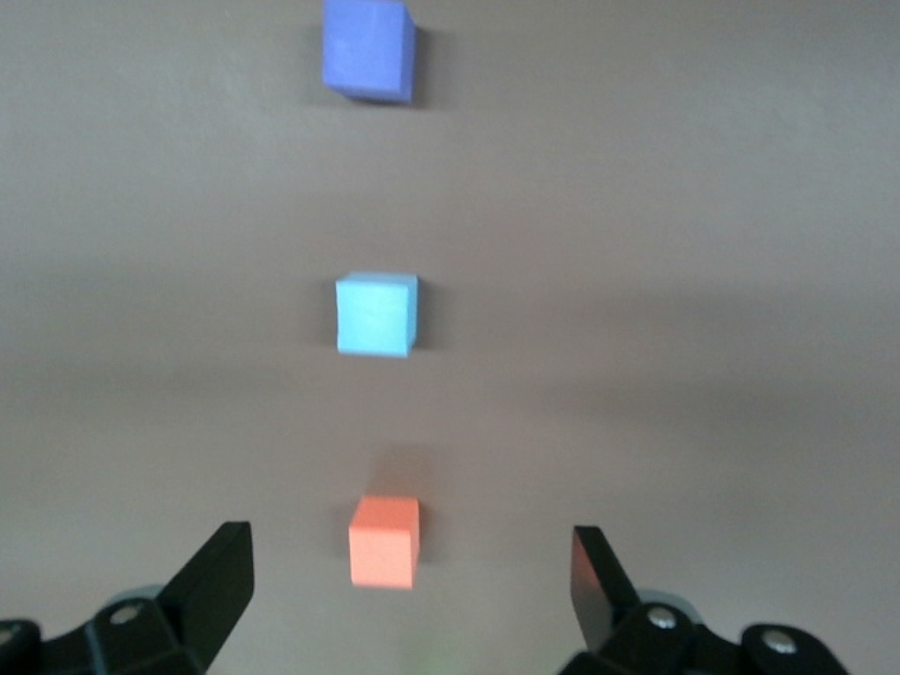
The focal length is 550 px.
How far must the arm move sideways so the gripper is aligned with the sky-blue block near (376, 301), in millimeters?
left by 51
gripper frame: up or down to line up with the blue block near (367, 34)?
up
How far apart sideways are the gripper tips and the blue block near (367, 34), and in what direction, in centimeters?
left by 5.0
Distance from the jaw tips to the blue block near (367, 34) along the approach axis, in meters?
0.267
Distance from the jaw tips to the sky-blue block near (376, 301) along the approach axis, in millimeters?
301
